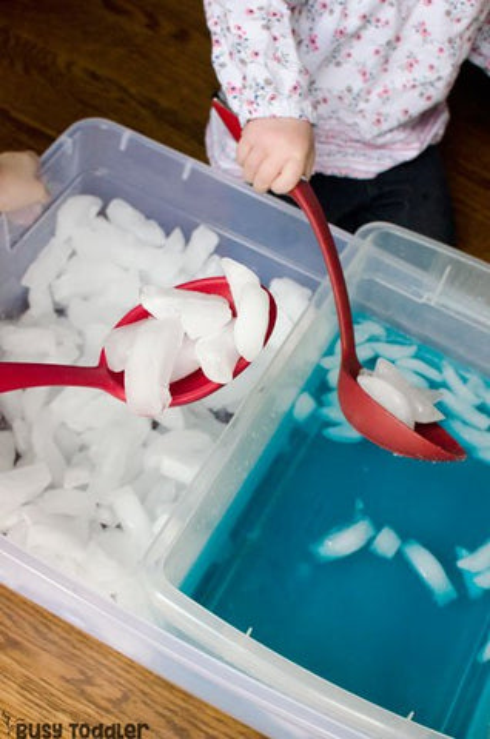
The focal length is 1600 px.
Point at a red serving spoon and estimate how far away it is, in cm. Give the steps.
Pixel: (352, 367)
Opposite edges: (216, 99), (413, 456)
Apparent size = sqrt((413 - 216)^2 + (456 - 99)^2) = 408 px
Actual size ≈ 24.8 cm
Distance = focal length * actual size / apparent size = 1600 * 24.8 / 408 = 97.3 cm
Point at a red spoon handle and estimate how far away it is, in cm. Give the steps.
Pixel: (324, 242)
Opposite edges: (216, 97), (358, 371)
Apparent size = sqrt((358 - 216)^2 + (371 - 97)^2) = 309 px
Actual size ≈ 19.1 cm
Distance = focal length * actual size / apparent size = 1600 * 19.1 / 309 = 98.9 cm
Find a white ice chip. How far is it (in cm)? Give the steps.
Pixel: (151, 365)
Opposite edges: (140, 414), (165, 319)
Apparent size = sqrt((165 - 140)^2 + (414 - 319)^2) = 98 px
Actual size ≈ 5.7 cm
Distance = focal length * actual size / apparent size = 1600 * 5.7 / 98 = 93.1 cm
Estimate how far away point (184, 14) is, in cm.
138.7
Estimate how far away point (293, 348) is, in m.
1.008
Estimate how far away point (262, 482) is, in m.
1.012
